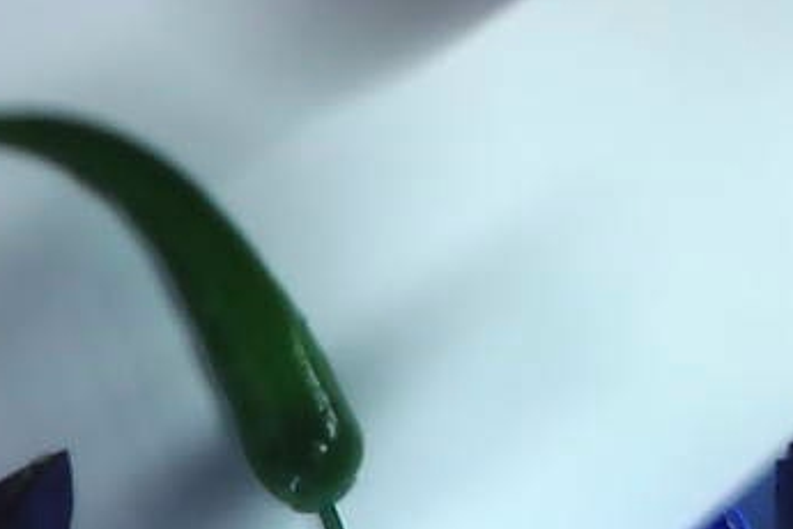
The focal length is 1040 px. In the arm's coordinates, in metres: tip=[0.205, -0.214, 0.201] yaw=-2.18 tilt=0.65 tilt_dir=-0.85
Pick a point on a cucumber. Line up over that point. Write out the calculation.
Cucumber: at (194, 297)
Going straight down, the gripper lands at: (324, 526)
Offset right in the picture ≈ -0.039 m
Offset up in the picture ≈ 0.061 m
Picture right, in the arm's axes = (cos(yaw), sin(yaw)) = (cos(-2.18), sin(-2.18)) = (-0.572, -0.820)
Picture up, in the arm's axes = (-sin(yaw), cos(yaw)) = (0.820, -0.572)
Move = offset right × picture right + offset up × picture up = -0.039 × (-0.572, -0.820) + 0.061 × (0.820, -0.572) = (0.072, -0.003) m
New position = tip + move = (0.205, -0.214) + (0.072, -0.003) = (0.277, -0.217) m
Distance to move = √(0.072² + (-0.003)²) = 0.072 m
Already lined up (within 0.02 m)? 0.072 ≥ 0.02, so no
